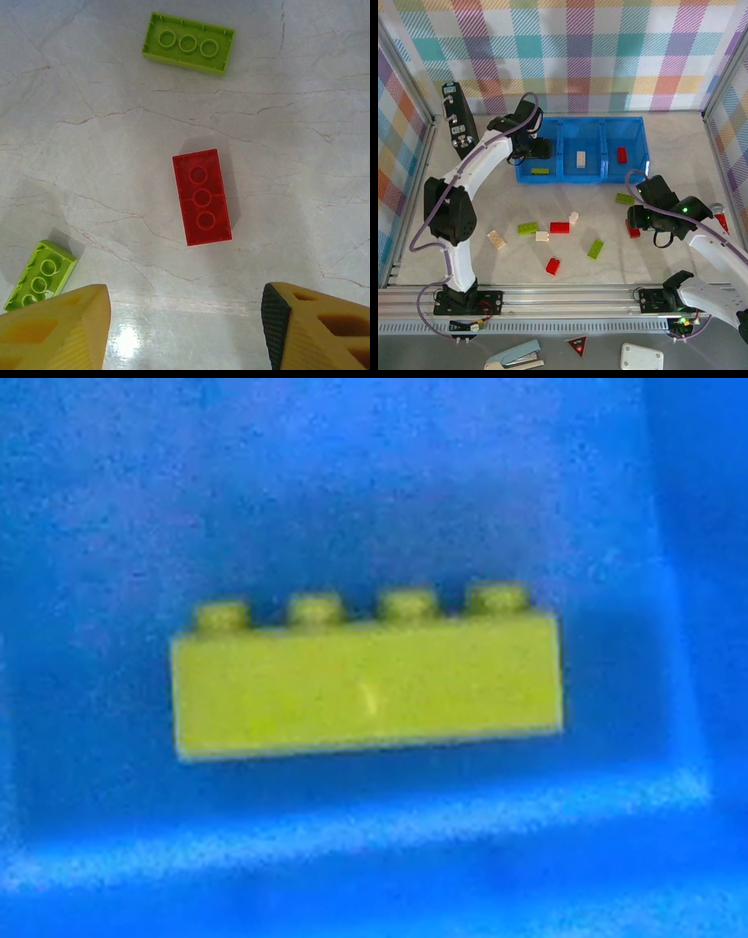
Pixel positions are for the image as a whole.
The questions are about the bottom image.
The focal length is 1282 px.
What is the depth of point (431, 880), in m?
0.208
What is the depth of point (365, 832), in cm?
23.6
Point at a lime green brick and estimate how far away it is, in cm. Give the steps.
Pixel: (368, 682)
Edges: (170, 684), (559, 660)
Size in the image = √((559 - 170)² + (684 - 660)²) = 390 px
Actual size ≈ 6.5 cm
Depth = focal length · actual size / size in the image = 1282 · 6.5 / 390 = 21.4 cm
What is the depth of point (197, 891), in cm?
21.4
